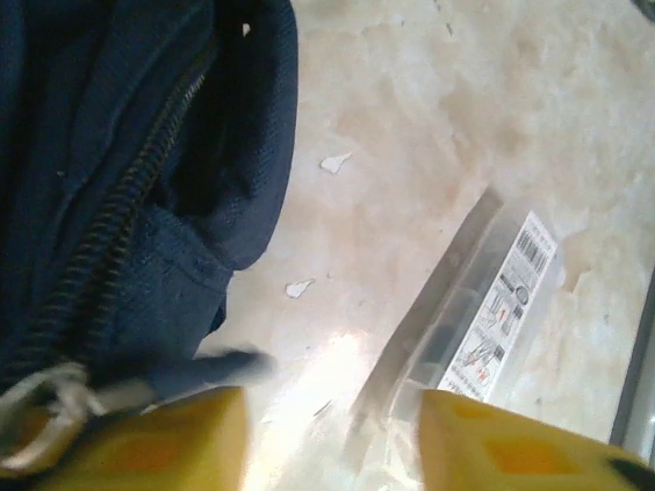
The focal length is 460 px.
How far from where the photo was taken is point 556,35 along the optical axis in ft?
0.960

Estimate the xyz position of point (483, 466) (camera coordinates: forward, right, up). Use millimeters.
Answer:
(62, 21, -30)

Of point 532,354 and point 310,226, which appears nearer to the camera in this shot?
point 310,226

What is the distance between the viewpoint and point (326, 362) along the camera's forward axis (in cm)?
16.2

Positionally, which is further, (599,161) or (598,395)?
(599,161)

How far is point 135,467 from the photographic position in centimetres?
6.6

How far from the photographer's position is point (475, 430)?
72mm

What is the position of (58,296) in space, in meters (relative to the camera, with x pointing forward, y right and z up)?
(0.073, -0.043, -0.008)

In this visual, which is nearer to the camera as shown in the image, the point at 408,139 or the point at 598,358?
the point at 408,139

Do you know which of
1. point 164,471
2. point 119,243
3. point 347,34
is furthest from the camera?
point 347,34

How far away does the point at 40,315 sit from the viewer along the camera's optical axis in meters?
0.070

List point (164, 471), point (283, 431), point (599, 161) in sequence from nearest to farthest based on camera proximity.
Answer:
point (164, 471) < point (283, 431) < point (599, 161)

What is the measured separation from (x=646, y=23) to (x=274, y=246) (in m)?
0.404

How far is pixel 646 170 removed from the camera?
12.93 inches

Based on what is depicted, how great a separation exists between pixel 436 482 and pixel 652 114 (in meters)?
0.386

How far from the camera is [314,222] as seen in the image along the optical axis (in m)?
0.169

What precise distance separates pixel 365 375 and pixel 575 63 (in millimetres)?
260

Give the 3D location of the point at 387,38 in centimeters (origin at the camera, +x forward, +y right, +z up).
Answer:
(20.7, 2.7, 9.4)

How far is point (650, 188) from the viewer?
327 millimetres

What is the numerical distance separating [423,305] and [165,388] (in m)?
0.124

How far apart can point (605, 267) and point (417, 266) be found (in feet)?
0.505

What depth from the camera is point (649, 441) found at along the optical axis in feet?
0.885

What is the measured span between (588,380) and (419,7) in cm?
21.4
